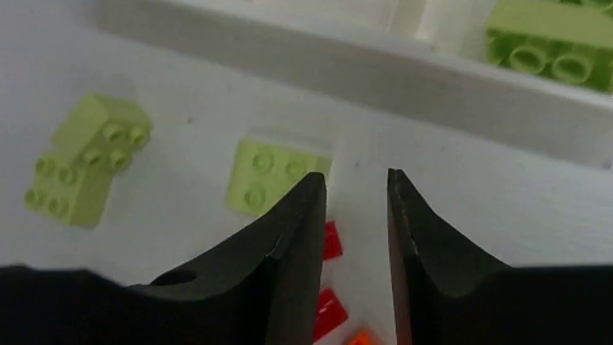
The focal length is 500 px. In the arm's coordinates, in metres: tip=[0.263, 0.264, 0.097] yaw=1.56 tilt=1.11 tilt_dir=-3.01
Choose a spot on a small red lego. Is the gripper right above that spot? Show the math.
Small red lego: pixel (333, 314)
Where the gripper would land: (408, 195)
Error right in the picture ≈ -0.032 m
Error up in the picture ≈ -0.050 m
Picture right, in the arm's axes = (cos(yaw), sin(yaw)) = (cos(1.56), sin(1.56)) = (0.011, 1.000)
Picture up, in the arm's axes = (-sin(yaw), cos(yaw)) = (-1.000, 0.011)
Move = error right × picture right + error up × picture up = -0.032 × (0.011, 1.000) + (-0.050) × (-1.000, 0.011) = (0.050, -0.033) m
Goal = tip + move = (0.263, 0.264) + (0.050, -0.033) = (0.313, 0.231) m
Length of the move = √(0.050² + (-0.033)²) = 0.060 m
Lined up (within 0.02 m)? 0.060 ≥ 0.02, so no
